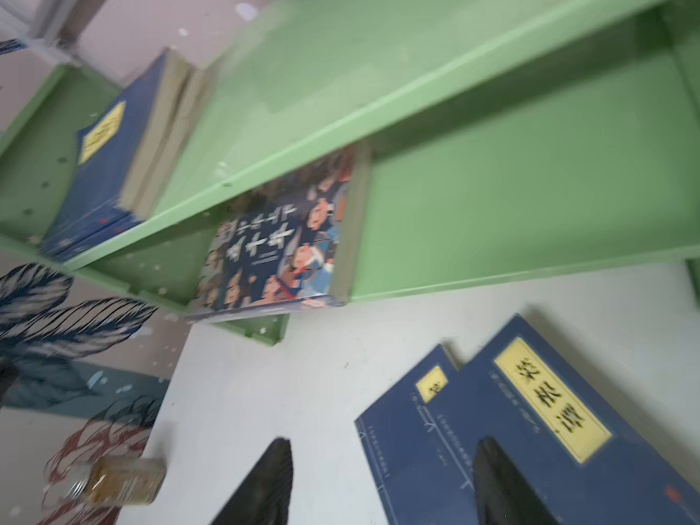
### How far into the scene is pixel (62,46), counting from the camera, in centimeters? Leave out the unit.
66.9

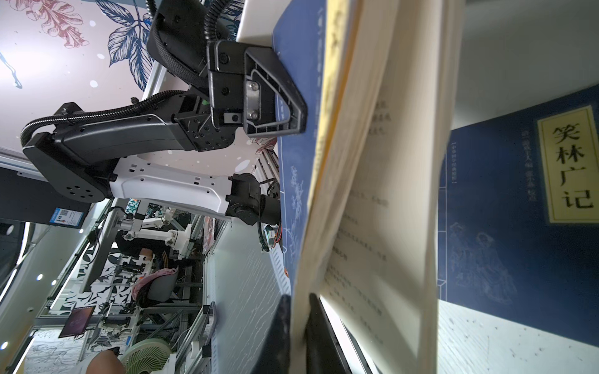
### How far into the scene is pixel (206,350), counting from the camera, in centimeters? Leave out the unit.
63.2

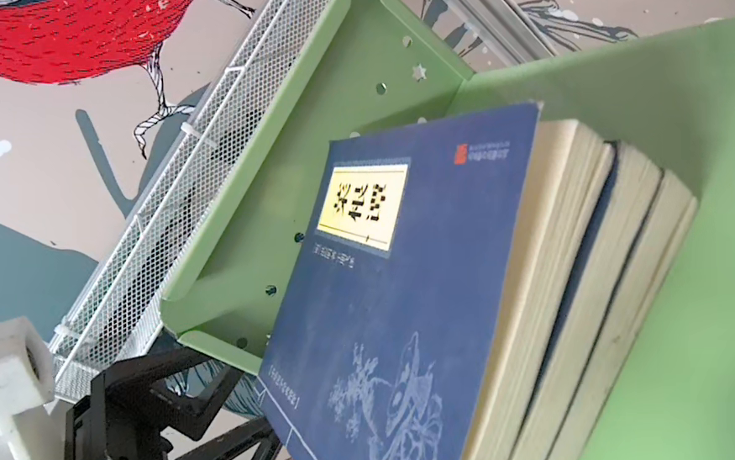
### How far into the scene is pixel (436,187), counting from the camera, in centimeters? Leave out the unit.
18.0

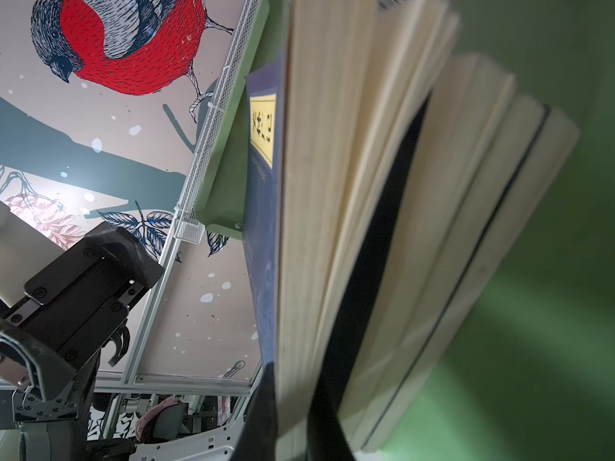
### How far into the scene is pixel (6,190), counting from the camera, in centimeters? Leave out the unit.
45.7

